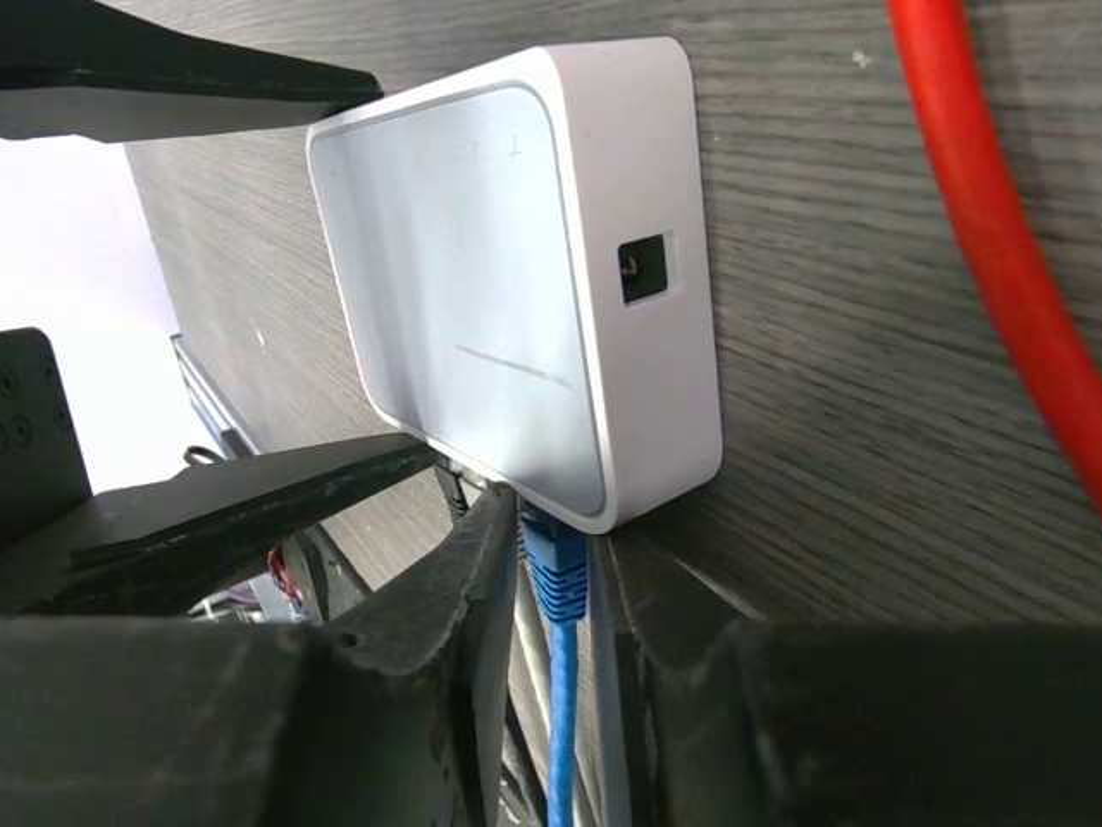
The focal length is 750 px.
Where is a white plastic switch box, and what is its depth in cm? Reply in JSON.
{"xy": [505, 180], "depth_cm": 10.2}
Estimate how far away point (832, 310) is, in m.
0.093
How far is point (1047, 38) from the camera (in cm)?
6.5
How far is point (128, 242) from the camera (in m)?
0.655
